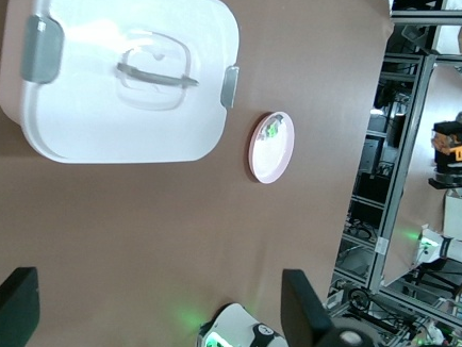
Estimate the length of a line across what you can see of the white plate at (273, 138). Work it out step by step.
Real span ≈ 18.0 cm
Opposite edges: (264, 182), (278, 111)
Span in pixels = √((278 - 264)² + (182 - 111)²) = 72 px
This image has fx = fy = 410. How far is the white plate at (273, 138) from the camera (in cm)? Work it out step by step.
Depth = focal length × real span / span in pixels = 410 × 18.0 / 72 = 102.5 cm
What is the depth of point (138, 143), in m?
0.532
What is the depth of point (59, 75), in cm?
43.1
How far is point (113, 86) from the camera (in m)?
0.484
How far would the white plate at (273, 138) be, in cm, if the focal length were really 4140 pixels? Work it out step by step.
Depth = focal length × real span / span in pixels = 4140 × 18.0 / 72 = 1035.0 cm
